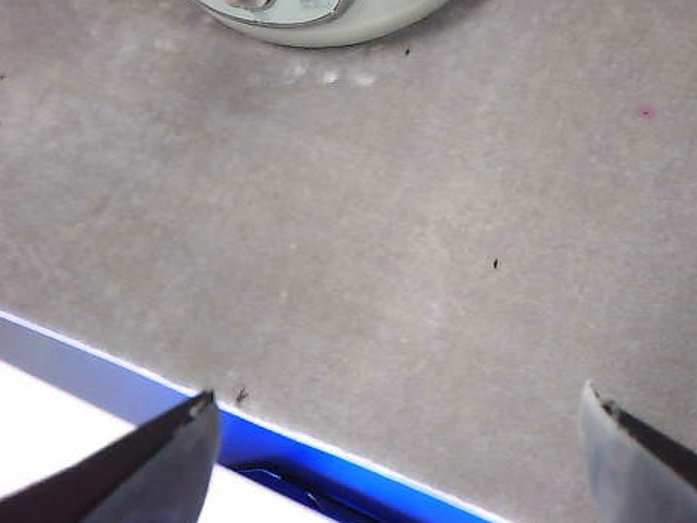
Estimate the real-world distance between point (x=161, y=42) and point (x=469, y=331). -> 30.6 cm
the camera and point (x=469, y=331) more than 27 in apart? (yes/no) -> no
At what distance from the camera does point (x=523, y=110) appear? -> 41.4 cm
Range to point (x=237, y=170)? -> 44.2 cm
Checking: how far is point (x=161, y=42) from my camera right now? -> 49.8 cm
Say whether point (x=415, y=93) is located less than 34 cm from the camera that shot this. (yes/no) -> no
